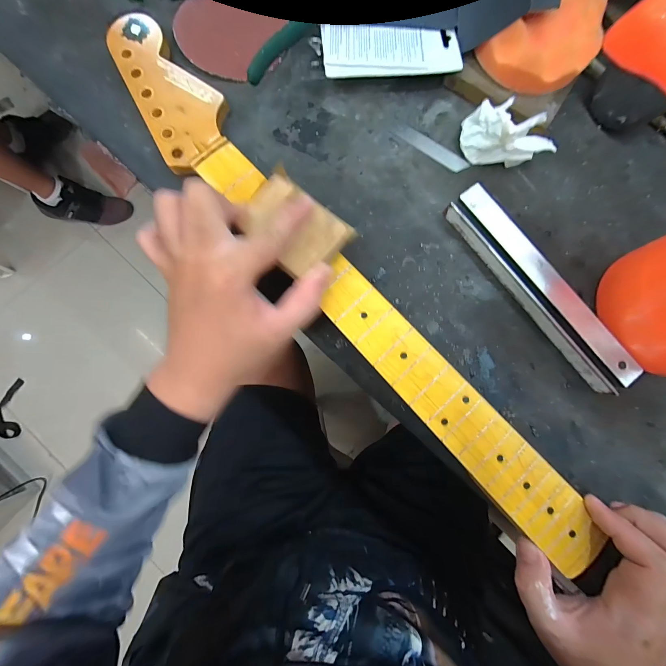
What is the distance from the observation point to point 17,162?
2.797 feet

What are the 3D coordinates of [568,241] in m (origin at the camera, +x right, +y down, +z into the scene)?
(0.243, -0.094, 0.295)

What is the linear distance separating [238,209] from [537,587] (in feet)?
1.248

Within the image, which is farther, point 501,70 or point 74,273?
point 74,273

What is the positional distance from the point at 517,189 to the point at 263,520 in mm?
501

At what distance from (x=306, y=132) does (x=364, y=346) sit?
0.768 feet

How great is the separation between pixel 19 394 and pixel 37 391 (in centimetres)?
5.4

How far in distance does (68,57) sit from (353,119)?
30.4cm

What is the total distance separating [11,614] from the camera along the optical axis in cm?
18.8

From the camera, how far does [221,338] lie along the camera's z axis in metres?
0.209

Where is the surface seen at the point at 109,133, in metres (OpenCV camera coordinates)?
(-0.222, -0.198, 0.286)

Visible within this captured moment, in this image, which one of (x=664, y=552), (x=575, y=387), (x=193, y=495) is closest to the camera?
(x=664, y=552)

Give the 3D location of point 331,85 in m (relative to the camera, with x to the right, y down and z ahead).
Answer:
(-0.002, -0.265, 0.308)

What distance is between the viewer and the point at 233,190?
25.8 cm

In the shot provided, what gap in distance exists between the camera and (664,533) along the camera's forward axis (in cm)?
21.0

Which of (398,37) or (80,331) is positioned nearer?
(398,37)

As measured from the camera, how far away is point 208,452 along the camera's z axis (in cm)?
44.2

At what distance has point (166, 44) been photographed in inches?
11.62

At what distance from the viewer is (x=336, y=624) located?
0.848 ft

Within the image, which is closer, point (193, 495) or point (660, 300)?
point (660, 300)

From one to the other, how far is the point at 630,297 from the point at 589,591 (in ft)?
0.802

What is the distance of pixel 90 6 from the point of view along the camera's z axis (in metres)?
0.311

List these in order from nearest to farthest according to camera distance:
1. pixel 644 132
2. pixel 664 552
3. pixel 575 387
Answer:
pixel 664 552, pixel 575 387, pixel 644 132
